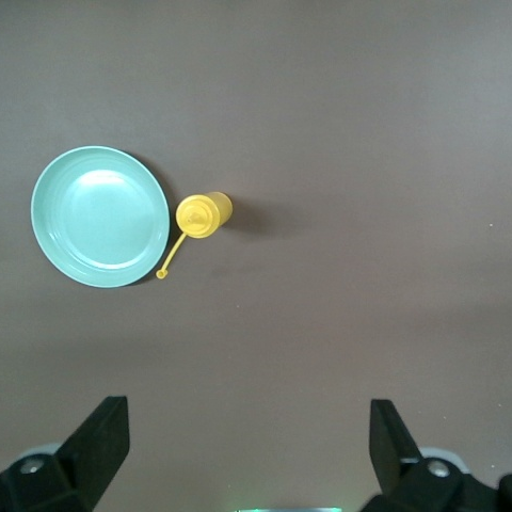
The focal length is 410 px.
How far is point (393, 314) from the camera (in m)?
0.612
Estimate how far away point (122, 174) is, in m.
0.578
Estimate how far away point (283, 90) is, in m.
0.555
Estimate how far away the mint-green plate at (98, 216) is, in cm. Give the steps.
Actual size ≈ 19.9 cm
Edge pixels: (100, 146), (100, 287)
Size in the image = 287 − 146 = 141 px
Distance from the camera = focal length × actual size / size in the image = 410 × 19.9 / 141 = 57.9 cm
